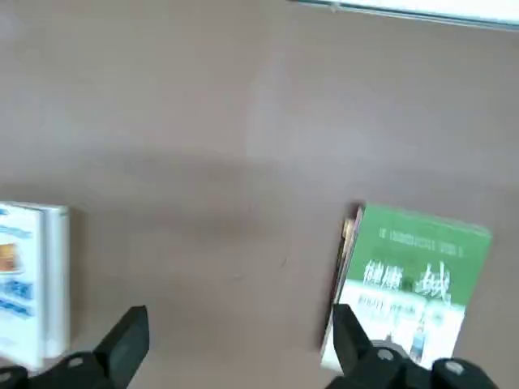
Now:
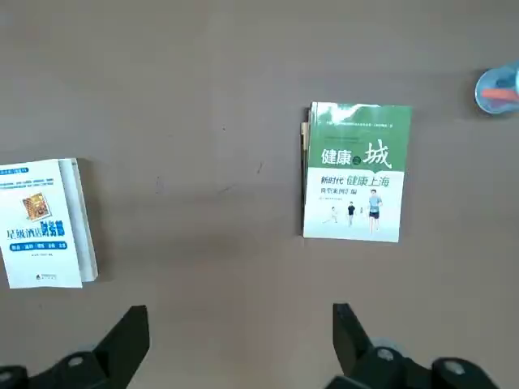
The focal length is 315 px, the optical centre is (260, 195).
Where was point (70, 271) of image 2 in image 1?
[30, 343]
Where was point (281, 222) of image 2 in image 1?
[297, 331]
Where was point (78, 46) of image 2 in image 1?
[96, 78]
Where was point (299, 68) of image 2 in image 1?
[356, 154]
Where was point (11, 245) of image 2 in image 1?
out of view
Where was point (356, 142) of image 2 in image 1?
[412, 261]
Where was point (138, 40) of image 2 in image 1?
[167, 85]
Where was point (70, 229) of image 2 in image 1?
[42, 296]
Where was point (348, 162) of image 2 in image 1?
[396, 282]
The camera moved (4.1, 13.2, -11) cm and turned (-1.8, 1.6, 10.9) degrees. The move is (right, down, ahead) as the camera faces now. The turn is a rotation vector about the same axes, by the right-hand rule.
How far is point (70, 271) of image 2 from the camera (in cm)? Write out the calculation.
Same point in image 1: (30, 343)
Lens distortion: small
Without the rotation = (30, 343) rotated by (1.8, -1.6, -10.9) degrees = (52, 375)
Shift in y = 375 - 271 = 104 px
Pixels from centre = 375 - 195 = 180 px
Depth = (focal length * move down - pixels from centre * move ahead) / shift = (315 * 13.2 - 180 * (-11)) / 104 = (4158 - (-1980)) / 104 = 6138 / 104 = 59.0 cm
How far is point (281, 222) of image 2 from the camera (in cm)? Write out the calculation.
Same point in image 1: (297, 331)
Lens distortion: small
Without the rotation = (297, 331) rotated by (1.8, -1.6, -10.9) degrees = (311, 311)
Shift in y = 311 - 222 = 89 px
Pixels from centre = 311 - 195 = 116 px
Depth = (focal length * move down - pixels from centre * move ahead) / shift = (315 * 13.2 - 116 * (-11)) / 89 = (4158 - (-1276)) / 89 = 5434 / 89 = 61.1 cm
